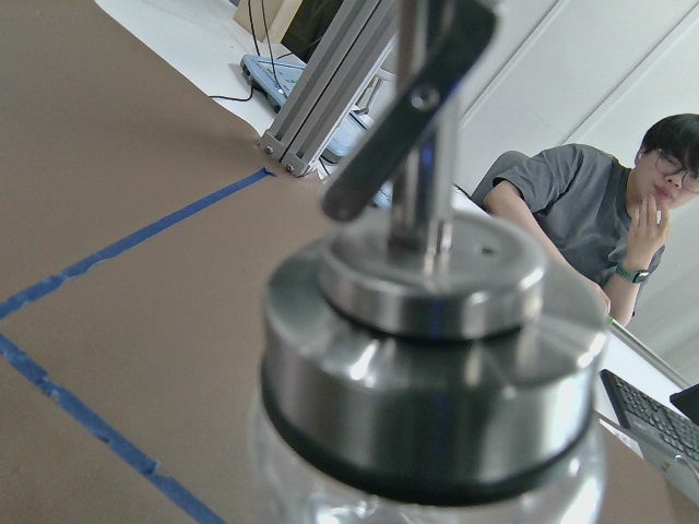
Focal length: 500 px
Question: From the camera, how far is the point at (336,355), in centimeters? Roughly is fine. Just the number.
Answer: 14

